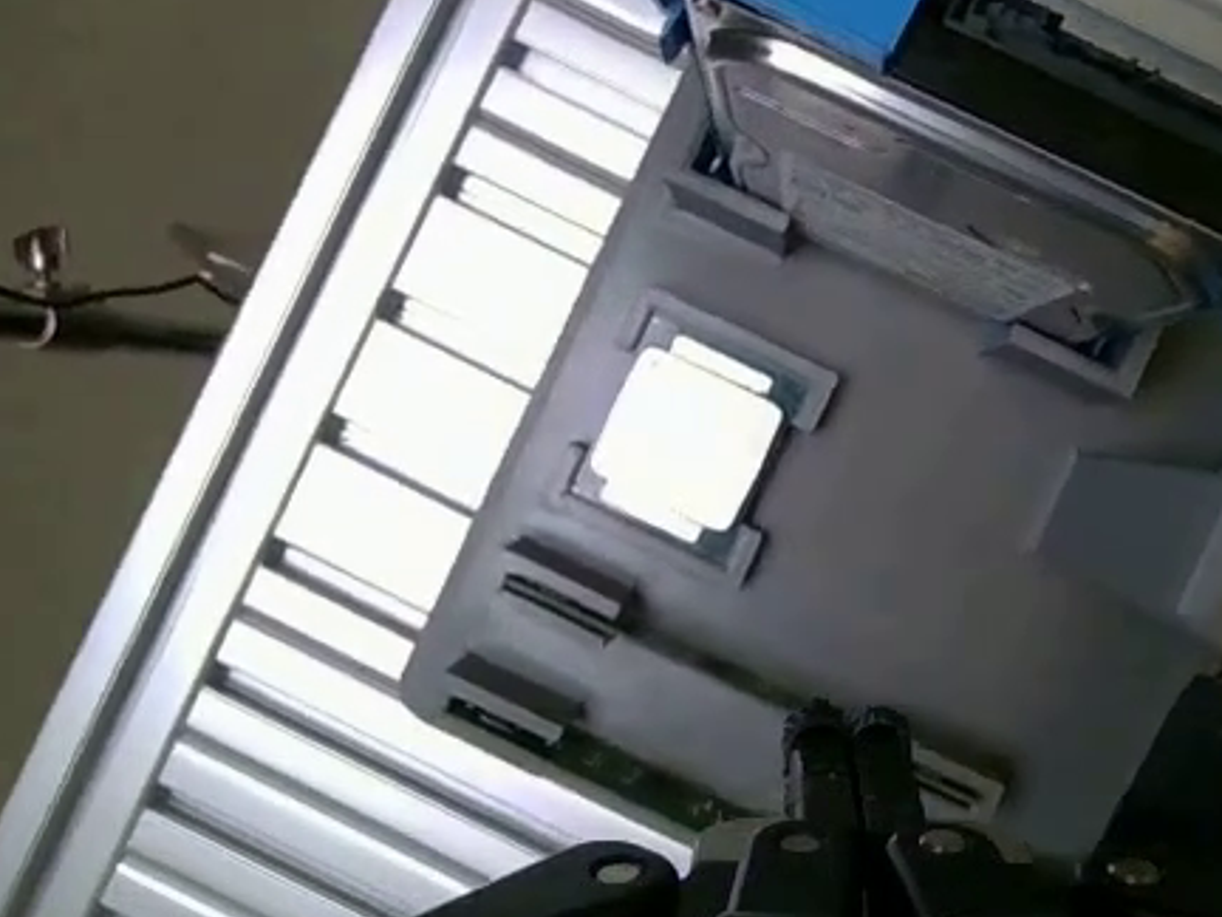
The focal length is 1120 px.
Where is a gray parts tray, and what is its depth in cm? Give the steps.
Location: (878, 573)
Edges: (541, 391), (1212, 656)
Apparent span = sqrt((1212 - 541)^2 + (656 - 391)^2) = 721 px
Real span: about 19.9 cm
Depth = focal length * real span / apparent span = 1120 * 19.9 / 721 = 30.9 cm
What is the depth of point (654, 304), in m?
0.298
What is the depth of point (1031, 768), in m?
0.306
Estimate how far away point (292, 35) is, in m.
1.129
